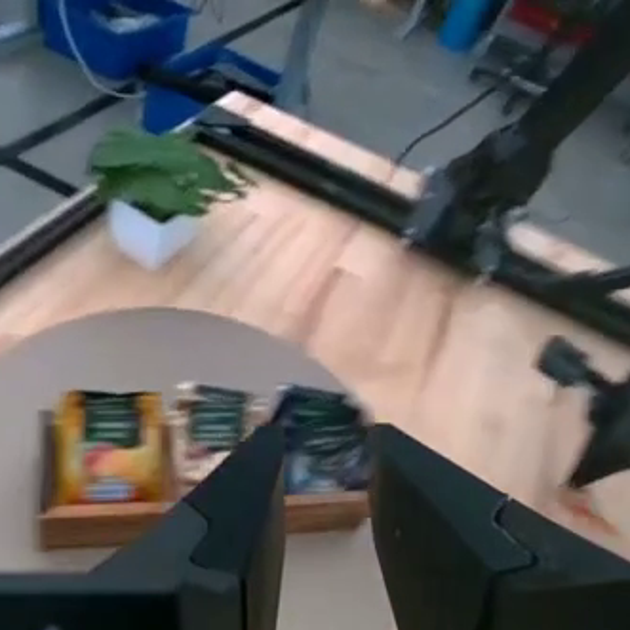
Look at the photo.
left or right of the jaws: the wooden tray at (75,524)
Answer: Left, no doubt.
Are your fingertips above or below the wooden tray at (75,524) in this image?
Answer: In the image, the fingertips are above the wooden tray at (75,524).
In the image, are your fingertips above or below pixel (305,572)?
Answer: In the image, the fingertips are above pixel (305,572).
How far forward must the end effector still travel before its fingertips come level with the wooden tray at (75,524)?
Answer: 23.8 cm or so.
